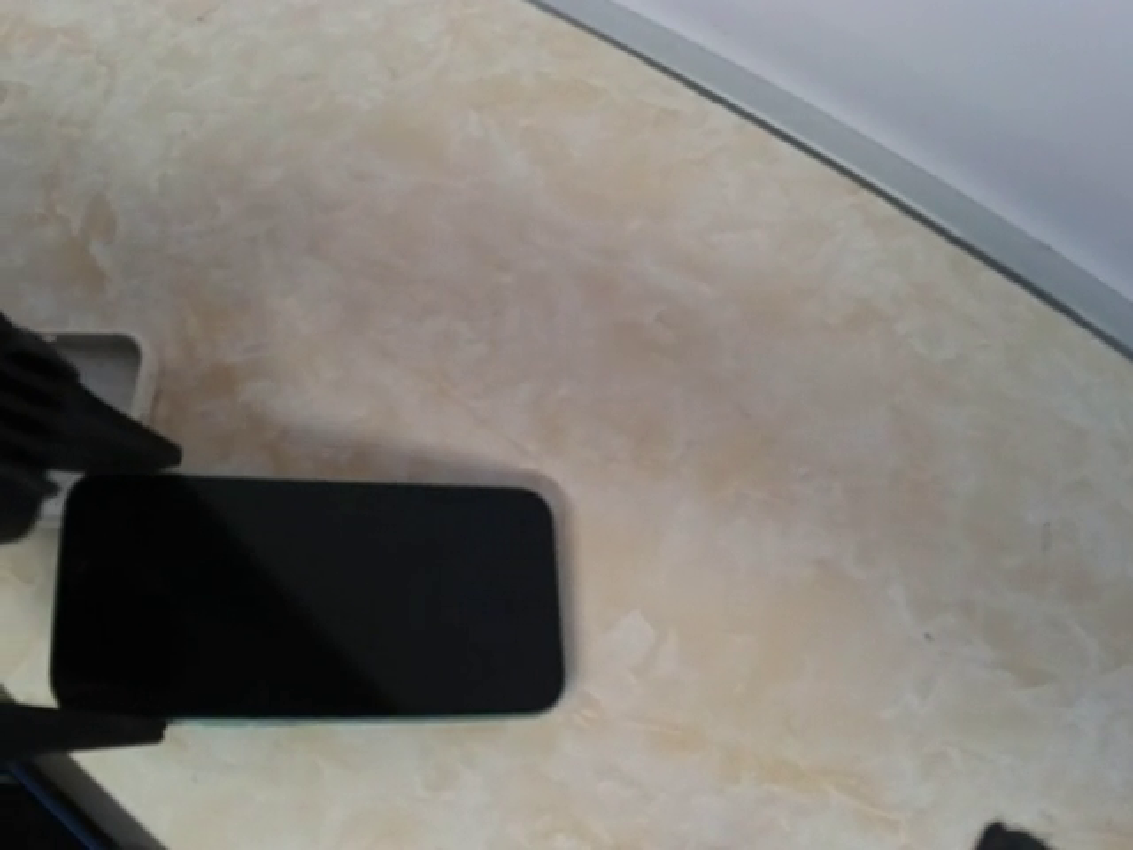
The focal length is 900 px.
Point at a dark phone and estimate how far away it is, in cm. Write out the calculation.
Position in the image: (218, 597)
Opposite edges: (57, 596), (558, 596)
Size in the image = 558 - 57 = 501 px
Actual size ≈ 14.8 cm
Distance from the camera = focal length × actual size / size in the image = 900 × 14.8 / 501 = 26.6 cm
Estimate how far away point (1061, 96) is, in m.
0.298
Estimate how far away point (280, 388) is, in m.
0.308
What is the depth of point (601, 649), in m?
0.273
